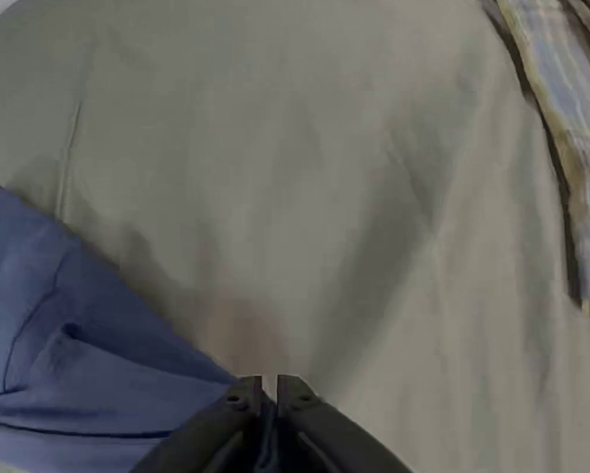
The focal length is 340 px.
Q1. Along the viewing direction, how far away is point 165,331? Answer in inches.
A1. 5.8 in.

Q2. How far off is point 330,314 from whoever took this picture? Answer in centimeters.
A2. 15.1 cm.

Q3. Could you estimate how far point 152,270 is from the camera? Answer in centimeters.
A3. 16.7 cm.

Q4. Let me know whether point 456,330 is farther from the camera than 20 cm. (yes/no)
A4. No.

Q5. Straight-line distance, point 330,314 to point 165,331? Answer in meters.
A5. 0.079 m.

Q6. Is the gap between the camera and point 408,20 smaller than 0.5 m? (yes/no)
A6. Yes.

